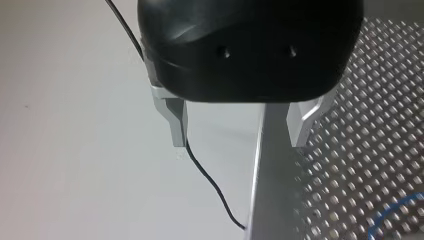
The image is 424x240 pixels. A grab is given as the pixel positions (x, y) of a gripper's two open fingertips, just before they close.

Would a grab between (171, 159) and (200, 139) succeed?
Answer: No

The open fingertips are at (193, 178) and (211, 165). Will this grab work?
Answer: Yes

